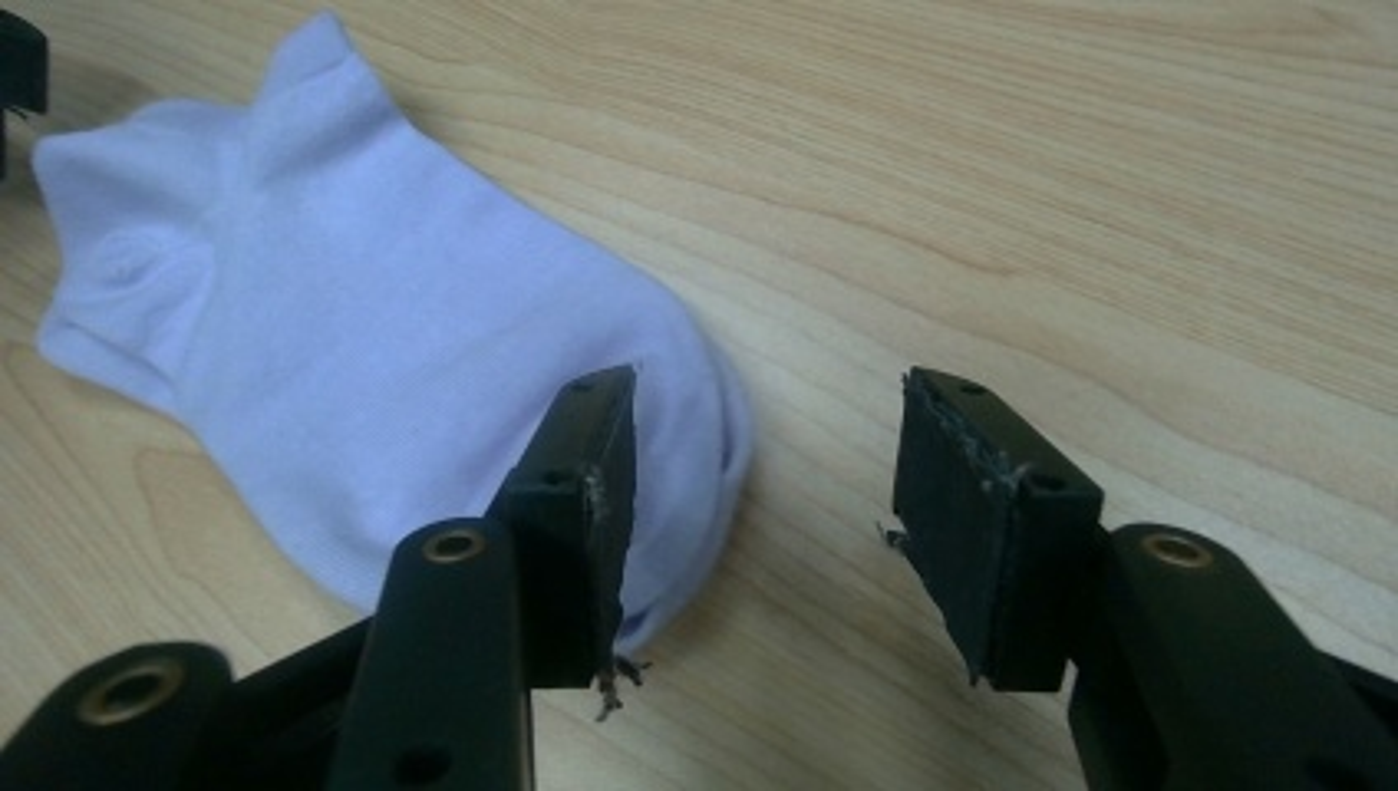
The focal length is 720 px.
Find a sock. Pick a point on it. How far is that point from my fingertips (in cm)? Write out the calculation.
Where the fingertips would meet: at (754, 436), depth: about 11.2 cm
Sock: at (380, 327), depth: about 15.2 cm
Ahead = object depth - fingertip depth = 15.2 - 11.2 = 4.0 cm
Right of the fingertips: about -7.6 cm
Down from the fingertips: about -2.1 cm
Total distance = sqrt(ahead^2 + right^2 + down^2) = sqrt(4.0^2 + (-7.6)^2 + (-2.1)^2) = 8.8 cm
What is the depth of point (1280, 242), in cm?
14.3
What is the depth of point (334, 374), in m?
0.148
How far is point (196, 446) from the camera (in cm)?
16.0
